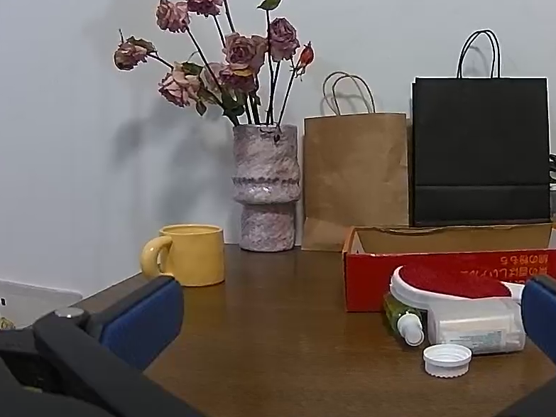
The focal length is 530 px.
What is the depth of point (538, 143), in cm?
93.1
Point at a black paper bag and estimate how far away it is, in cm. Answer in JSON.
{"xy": [481, 135], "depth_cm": 94.4}
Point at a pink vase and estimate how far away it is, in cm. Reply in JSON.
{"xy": [268, 173], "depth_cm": 96.4}
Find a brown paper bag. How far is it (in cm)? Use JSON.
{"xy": [354, 180], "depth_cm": 100.5}
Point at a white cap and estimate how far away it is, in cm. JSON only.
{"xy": [449, 359], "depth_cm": 40.5}
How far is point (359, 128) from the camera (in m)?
1.019
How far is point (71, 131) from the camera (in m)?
1.132
